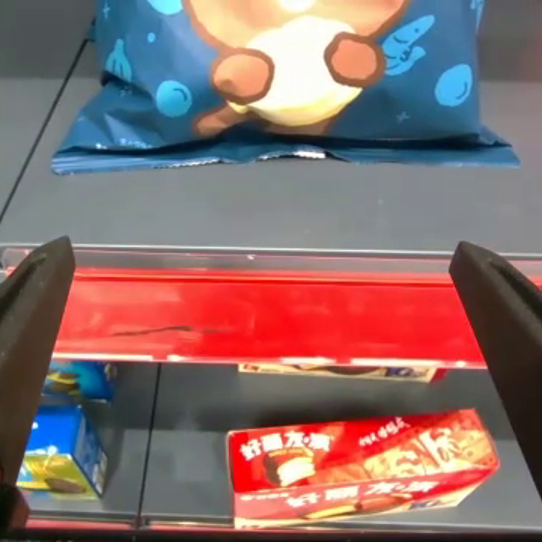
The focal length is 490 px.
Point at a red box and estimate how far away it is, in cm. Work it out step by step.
Pixel: (362, 467)
Edges: (230, 480), (497, 455)
Span in the image = √((497 - 230)² + (480 - 455)²) = 268 px
True span ≈ 23.3 cm
Distance = focal length × true span / span in the image = 490 × 23.3 / 268 = 42.6 cm
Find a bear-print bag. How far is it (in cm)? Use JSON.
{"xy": [279, 76], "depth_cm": 17.7}
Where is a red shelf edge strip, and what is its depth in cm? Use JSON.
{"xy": [234, 309], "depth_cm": 19.6}
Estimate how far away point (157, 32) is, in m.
0.177
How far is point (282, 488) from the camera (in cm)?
41.2
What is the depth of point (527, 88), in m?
0.251
